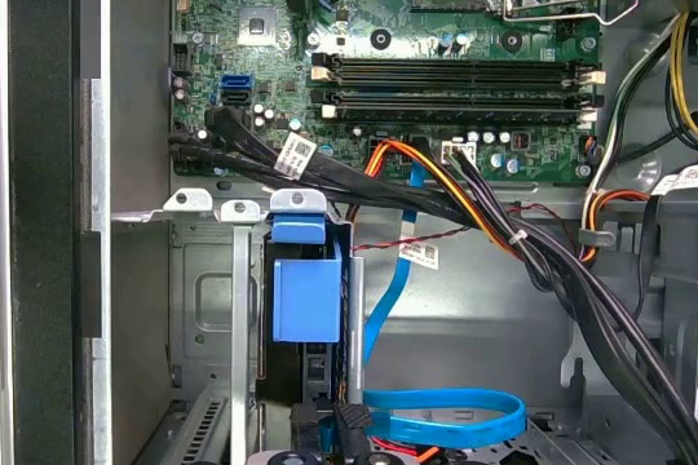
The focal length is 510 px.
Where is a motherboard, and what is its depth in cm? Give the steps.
Location: (356, 30)
Endpoints: (172, 41), (599, 50)
Apparent span = sqrt((599 - 172)^2 + (50 - 41)^2) = 427 px
Actual span: about 24.6 cm
Depth = focal length * actual span / apparent span = 510 * 24.6 / 427 = 29.4 cm
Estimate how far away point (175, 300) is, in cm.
31.7
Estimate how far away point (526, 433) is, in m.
0.306
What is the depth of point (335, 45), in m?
0.297
